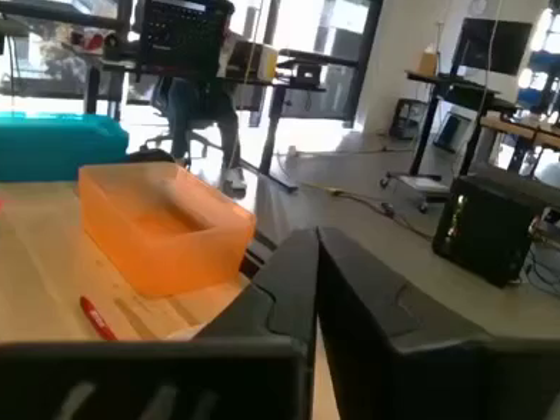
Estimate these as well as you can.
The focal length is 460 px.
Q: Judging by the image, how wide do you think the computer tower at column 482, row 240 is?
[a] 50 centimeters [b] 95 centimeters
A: [a] 50 centimeters
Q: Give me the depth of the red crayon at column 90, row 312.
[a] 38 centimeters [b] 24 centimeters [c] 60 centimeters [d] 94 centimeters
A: [a] 38 centimeters
